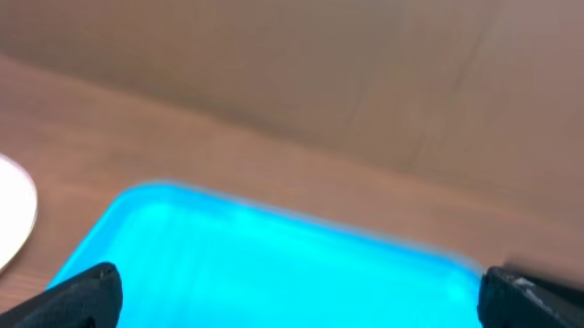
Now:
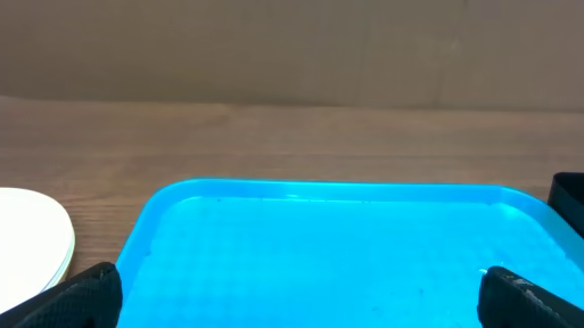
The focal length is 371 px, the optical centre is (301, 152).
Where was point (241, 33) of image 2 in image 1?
[243, 55]
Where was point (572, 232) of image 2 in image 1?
hidden
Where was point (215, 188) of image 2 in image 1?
[184, 199]
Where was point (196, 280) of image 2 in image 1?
[148, 289]
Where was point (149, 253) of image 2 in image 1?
[106, 251]
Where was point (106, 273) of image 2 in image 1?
on the gripper
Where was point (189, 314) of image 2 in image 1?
[134, 323]
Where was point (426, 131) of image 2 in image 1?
[391, 189]
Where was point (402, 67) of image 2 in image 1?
[383, 125]
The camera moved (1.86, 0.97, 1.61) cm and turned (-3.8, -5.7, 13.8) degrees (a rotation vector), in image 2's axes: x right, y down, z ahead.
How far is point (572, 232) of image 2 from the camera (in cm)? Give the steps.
In image 1: hidden, so can't triangulate
Depth by eye ~ 35.3 cm
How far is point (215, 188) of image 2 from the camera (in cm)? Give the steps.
In image 1: (184, 199)
Lens distortion: small
Corrected for the turn = (184, 199) rotated by (3.8, 5.7, -13.8) degrees = (235, 195)
Disparity in x = 235 - 215 = 20 px
Pixels from centre = 235 - 301 = -66 px
Depth = (focal length * move right - pixels from centre * move ahead) / disparity = (371 * 1.86 - (-66) * 1.61) / 20 = (690.06 - (-106.26)) / 20 = 796.32 / 20 = 39.8 cm
